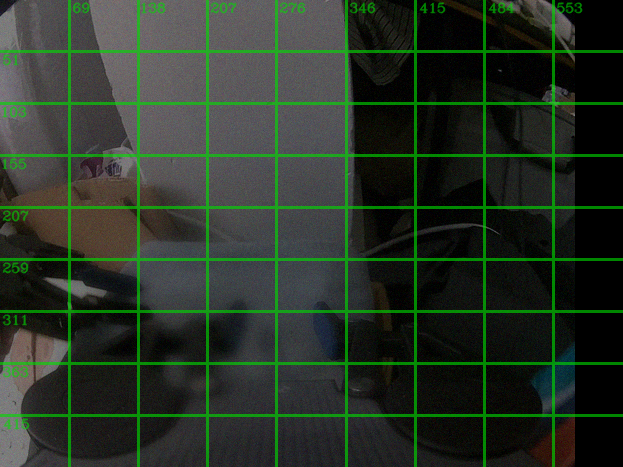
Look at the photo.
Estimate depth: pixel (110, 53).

Approximately 163 mm

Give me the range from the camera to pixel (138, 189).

Approximately 258 mm

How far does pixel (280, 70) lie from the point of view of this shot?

Approximately 175 mm

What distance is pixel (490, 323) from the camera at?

Approximately 171 mm

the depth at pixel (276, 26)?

Approximately 149 mm

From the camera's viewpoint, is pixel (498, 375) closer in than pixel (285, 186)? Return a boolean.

True

